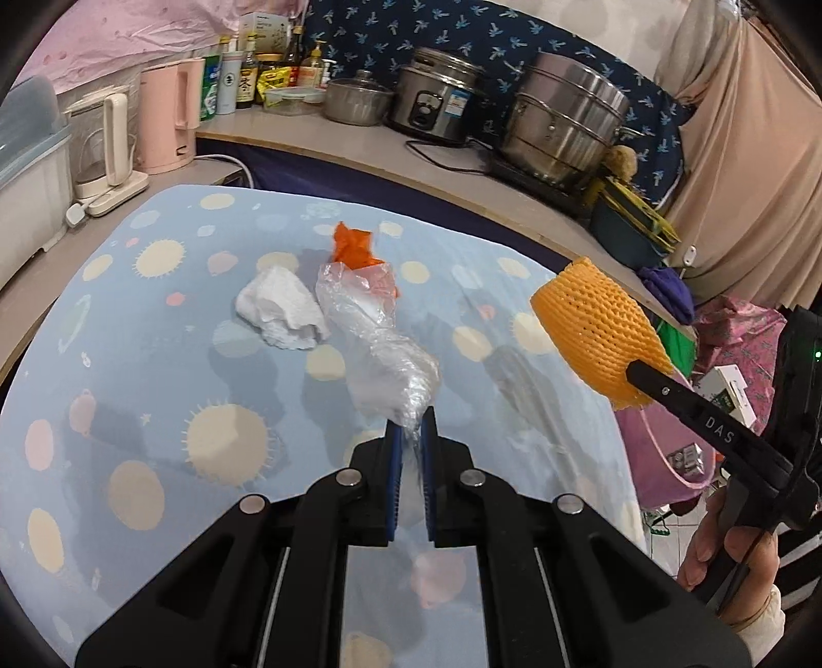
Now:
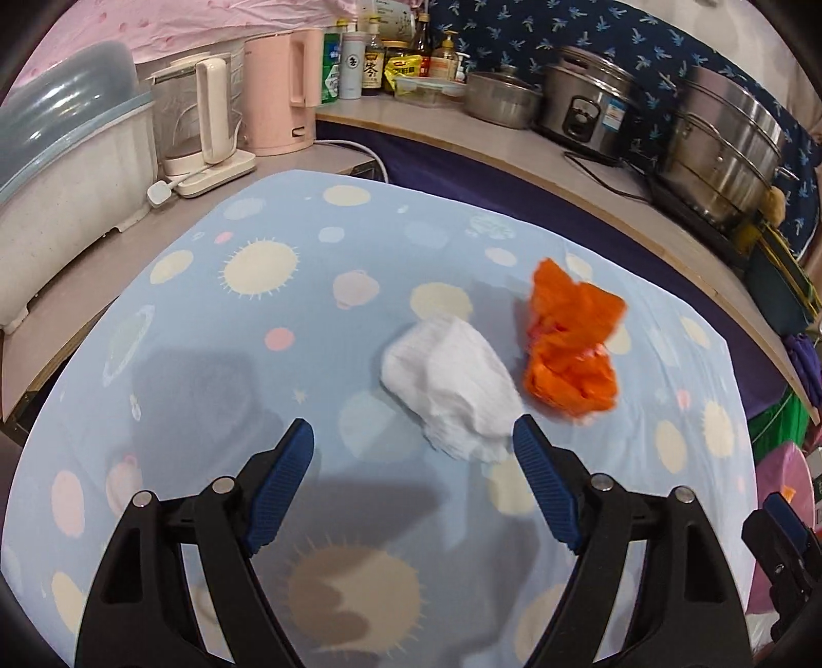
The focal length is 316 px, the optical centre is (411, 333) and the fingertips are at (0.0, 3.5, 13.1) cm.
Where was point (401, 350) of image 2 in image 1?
[247, 291]
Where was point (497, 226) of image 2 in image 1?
[326, 209]
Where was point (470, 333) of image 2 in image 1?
[285, 273]
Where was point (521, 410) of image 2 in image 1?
[318, 312]
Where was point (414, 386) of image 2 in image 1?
[254, 309]
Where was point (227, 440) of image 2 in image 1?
[148, 362]
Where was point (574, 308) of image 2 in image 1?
[349, 247]
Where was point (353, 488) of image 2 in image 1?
[222, 373]
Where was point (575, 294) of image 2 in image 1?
[348, 238]
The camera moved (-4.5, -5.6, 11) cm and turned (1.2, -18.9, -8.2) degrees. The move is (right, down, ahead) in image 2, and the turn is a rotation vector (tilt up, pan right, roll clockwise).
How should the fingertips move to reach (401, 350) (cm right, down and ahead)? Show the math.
Match in image 1: (247, 291)
Lens distortion: too large to triangulate
Depth ≈ 17.7 cm
Right of the camera = (x - centre x) * depth / focal length = (401 - 411) * 17.7 / 316 = -0.6 cm
Down from the camera = (y - centre y) * depth / focal length = (350 - 333) * 17.7 / 316 = 1.0 cm
From the fingertips = (right, down, depth) - fingertips = (-0.6, 1.0, 17.7) - (0.0, 3.5, 13.1) = (-0.6, -2.5, 4.6) cm
Would the fingertips close on that exact spot? no
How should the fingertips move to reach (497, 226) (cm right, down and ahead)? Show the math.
Match in image 1: (326, 209)
Lens distortion: too large to triangulate
Depth ≈ 30.9 cm
Right of the camera ≈ 9.0 cm
Down from the camera ≈ -11.2 cm
From the fingertips = (right, down, depth) - fingertips = (9.0, -11.2, 30.9) - (0.0, 3.5, 13.1) = (9.0, -14.7, 17.8) cm
Would the fingertips close on that exact spot? no
